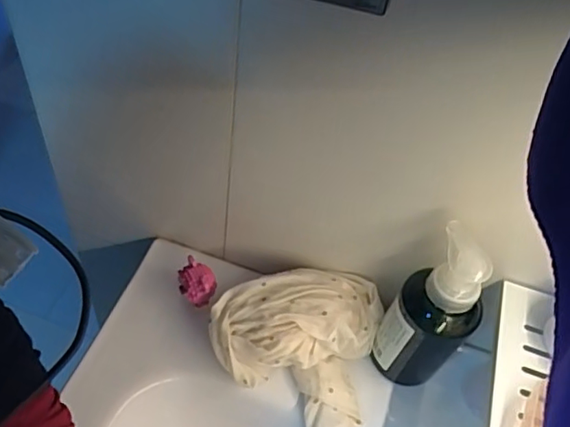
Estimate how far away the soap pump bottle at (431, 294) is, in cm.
50.5
